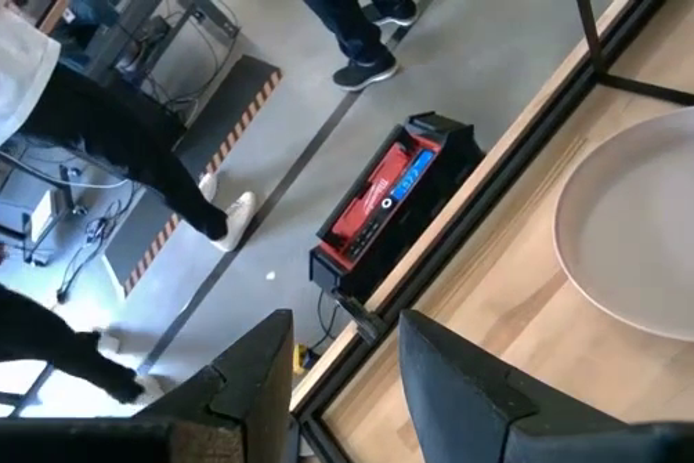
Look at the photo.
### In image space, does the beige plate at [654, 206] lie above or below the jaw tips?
above

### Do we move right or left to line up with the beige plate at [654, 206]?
right

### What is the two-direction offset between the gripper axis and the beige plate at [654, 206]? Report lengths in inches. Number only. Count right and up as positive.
10.5, -1.2

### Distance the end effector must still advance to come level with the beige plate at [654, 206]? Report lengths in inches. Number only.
9.9

